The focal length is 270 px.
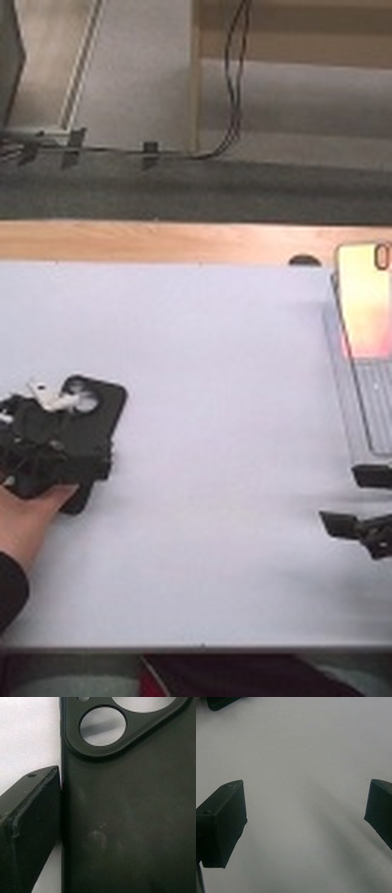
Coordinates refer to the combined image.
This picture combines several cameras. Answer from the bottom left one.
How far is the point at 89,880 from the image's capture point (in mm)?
81

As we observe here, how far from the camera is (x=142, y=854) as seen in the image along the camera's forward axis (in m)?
0.08

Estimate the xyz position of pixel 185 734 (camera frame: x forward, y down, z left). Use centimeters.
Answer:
(8.6, -2.1, -3.0)

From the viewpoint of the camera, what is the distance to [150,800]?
0.08 metres

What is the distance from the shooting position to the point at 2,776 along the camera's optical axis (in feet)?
0.38

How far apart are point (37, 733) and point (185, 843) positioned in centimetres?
7.8

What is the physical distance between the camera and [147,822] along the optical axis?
82 mm

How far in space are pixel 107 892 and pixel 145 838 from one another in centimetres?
1.9

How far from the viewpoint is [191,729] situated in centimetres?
8.6

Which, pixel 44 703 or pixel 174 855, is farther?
pixel 44 703

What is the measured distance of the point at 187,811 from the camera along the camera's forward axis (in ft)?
0.26

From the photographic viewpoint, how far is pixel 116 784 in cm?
8.6

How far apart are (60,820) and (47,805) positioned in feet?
0.04

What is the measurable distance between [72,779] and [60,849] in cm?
2.3

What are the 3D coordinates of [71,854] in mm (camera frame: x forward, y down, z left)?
(84, 18, 8)

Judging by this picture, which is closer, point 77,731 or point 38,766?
point 77,731

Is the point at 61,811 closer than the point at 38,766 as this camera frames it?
Yes
